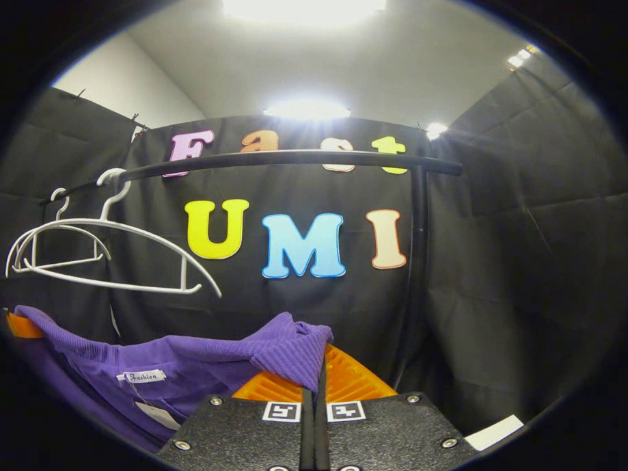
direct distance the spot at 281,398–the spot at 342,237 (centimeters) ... 87.8
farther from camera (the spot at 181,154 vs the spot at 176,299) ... spot at 181,154
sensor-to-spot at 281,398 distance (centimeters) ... 7.1
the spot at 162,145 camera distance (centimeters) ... 97.1
